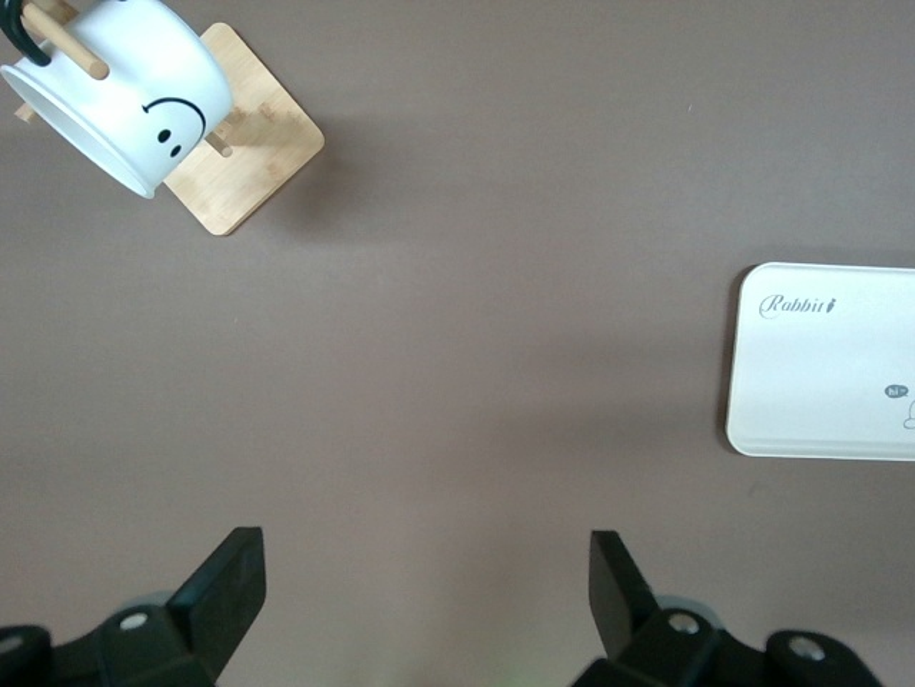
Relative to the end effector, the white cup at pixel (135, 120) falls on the left.
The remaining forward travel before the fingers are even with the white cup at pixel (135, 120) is 0.165m.
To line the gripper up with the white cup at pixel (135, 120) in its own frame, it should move 0.177m to the left and 0.179m up.
